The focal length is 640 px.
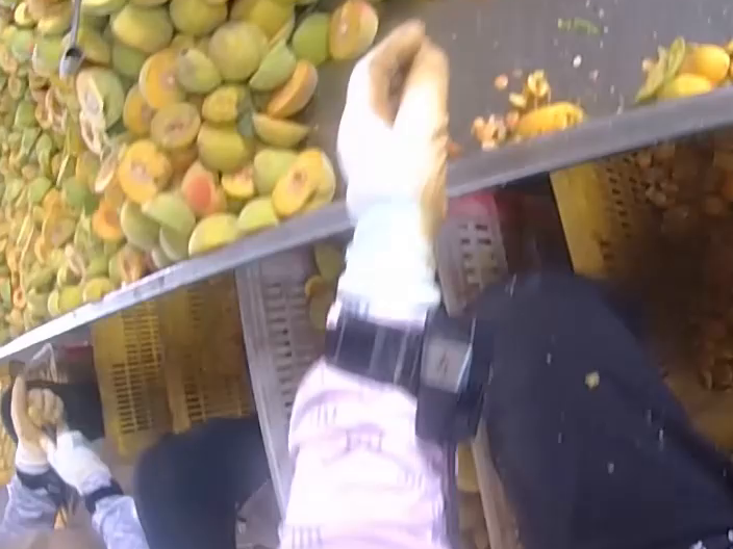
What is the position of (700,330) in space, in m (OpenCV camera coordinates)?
(0.405, 0.066, 0.700)

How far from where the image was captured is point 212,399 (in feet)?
4.17

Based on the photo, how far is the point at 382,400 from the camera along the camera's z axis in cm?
33.0

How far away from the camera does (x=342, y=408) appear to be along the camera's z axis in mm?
335

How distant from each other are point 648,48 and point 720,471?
1.005 feet

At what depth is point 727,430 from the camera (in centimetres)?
44.8

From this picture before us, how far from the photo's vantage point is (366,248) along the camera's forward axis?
364mm

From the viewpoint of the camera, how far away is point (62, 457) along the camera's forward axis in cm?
96.9

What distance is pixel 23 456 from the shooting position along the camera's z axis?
1041 millimetres

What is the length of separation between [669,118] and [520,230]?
0.45 m

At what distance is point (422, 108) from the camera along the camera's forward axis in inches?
13.91

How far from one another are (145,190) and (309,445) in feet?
1.35

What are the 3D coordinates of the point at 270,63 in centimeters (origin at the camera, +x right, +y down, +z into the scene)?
(-9.8, -19.7, 57.9)

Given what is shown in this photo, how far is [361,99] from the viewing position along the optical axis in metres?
0.37

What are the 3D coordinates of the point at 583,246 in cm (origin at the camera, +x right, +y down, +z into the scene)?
(19.5, -2.7, 55.3)

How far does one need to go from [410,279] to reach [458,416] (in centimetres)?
8.1
